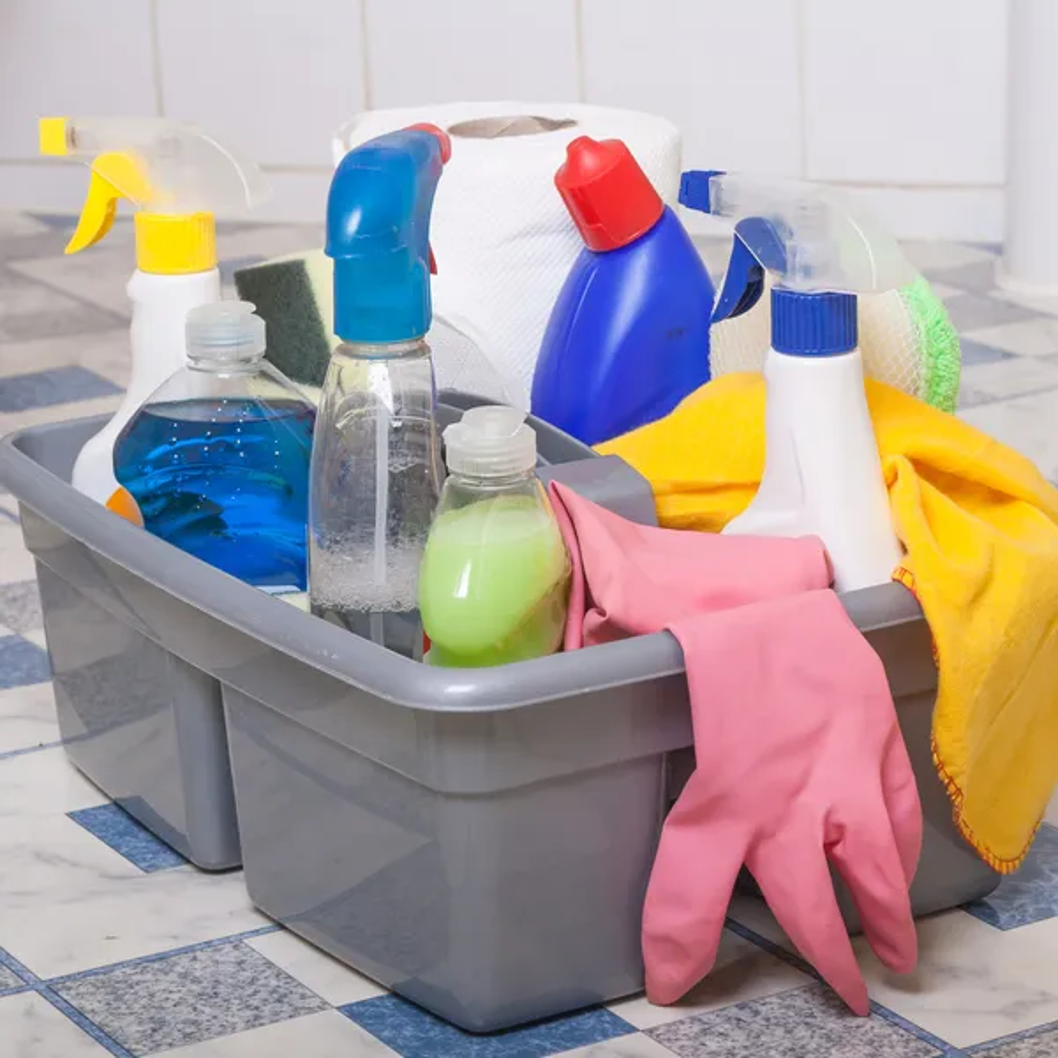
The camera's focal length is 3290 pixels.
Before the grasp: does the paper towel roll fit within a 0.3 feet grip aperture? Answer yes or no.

No

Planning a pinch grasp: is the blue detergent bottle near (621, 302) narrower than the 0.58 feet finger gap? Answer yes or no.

Yes

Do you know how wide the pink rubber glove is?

0.4 feet

